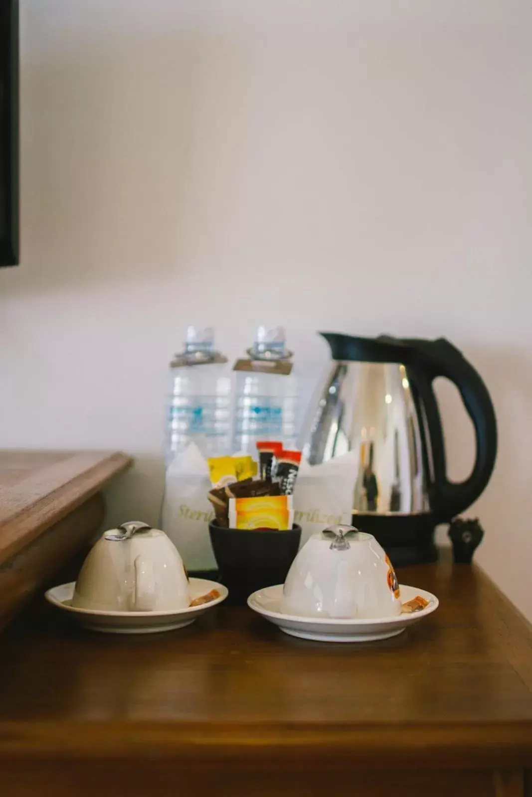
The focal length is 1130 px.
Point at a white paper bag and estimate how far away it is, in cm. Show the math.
Pixel: (189, 508)
Opposite edges: (187, 446), (194, 569)
Size in pixels = sqrt((194 - 187)^2 + (569 - 446)^2) = 123 px
Actual size: about 11.0 cm
Distance from the camera = focal length * actual size / size in pixels = 1130 * 11.0 / 123 = 101.1 cm
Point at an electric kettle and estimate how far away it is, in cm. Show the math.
Pixel: (399, 436)
Opposite edges: (375, 338), (429, 560)
Size in pixels = sqrt((429 - 375)^2 + (560 - 338)^2) = 228 px
Actual size: about 21.9 cm
Distance from the camera = focal length * actual size / size in pixels = 1130 * 21.9 / 228 = 108.5 cm
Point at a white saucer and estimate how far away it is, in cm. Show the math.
Pixel: (335, 625)
Opposite edges: (251, 608), (431, 613)
Size in pixels = sqrt((431 - 251)^2 + (613 - 608)^2) = 180 px
Actual size: about 13.4 cm
Distance from the camera = focal length * actual size / size in pixels = 1130 * 13.4 / 180 = 84.1 cm
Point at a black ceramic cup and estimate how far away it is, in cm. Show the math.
Pixel: (253, 557)
Opposite edges: (218, 563), (297, 549)
Size in pixels = sqrt((297 - 218)^2 + (563 - 549)^2) = 80 px
Actual size: about 6.7 cm
Distance from the camera = focal length * actual size / size in pixels = 1130 * 6.7 / 80 = 94.6 cm
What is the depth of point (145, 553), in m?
0.856
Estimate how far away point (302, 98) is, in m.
1.214
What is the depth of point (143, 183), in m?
1.214
